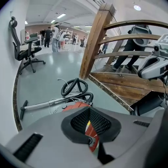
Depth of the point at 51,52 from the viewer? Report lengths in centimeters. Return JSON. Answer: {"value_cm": 184.1}
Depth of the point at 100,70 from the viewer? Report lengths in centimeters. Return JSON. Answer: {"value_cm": 109.8}
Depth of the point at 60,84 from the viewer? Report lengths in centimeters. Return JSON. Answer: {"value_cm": 79.1}
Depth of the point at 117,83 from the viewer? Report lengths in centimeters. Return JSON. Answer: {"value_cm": 67.3}
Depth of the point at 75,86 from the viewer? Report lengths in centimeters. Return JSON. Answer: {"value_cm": 83.0}
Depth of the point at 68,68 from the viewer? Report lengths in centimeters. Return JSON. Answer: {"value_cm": 117.0}
